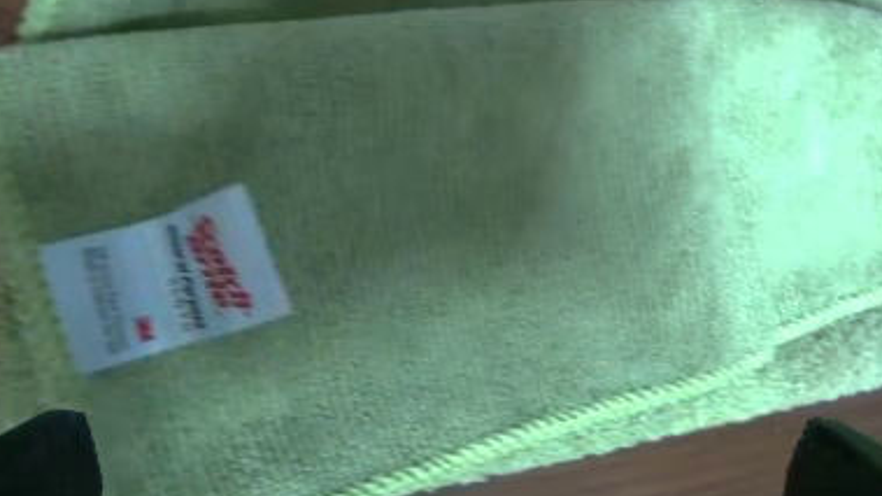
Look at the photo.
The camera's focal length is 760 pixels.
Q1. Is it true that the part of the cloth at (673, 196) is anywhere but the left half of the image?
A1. yes

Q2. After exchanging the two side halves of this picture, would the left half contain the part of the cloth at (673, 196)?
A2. yes

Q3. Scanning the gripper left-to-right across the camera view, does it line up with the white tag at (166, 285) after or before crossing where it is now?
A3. before

